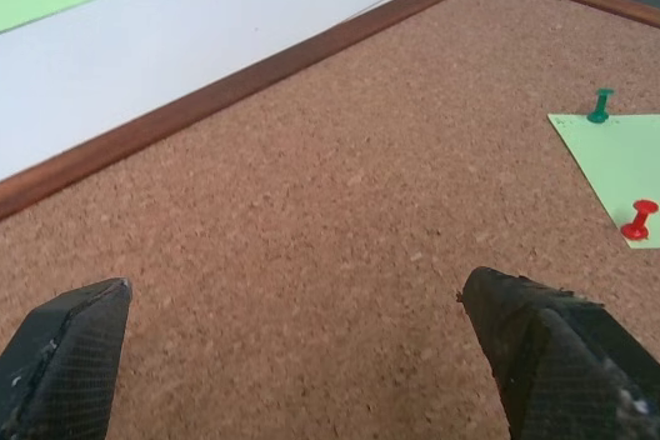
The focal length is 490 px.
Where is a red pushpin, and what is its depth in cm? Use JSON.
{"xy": [634, 231], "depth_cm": 16.2}
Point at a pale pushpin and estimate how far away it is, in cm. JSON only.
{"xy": [599, 116], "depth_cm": 20.4}
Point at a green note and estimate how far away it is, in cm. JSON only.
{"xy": [618, 153], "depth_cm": 19.1}
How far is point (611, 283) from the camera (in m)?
0.151
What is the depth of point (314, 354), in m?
0.136
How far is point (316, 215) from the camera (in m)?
0.171
